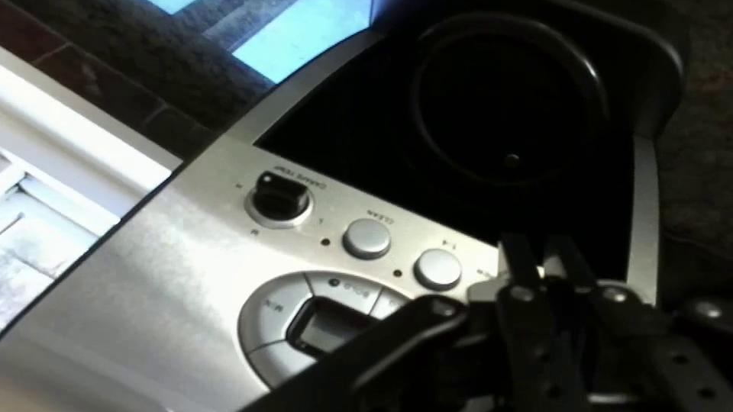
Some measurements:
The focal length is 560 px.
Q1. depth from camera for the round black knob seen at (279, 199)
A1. 17 centimetres, roughly.

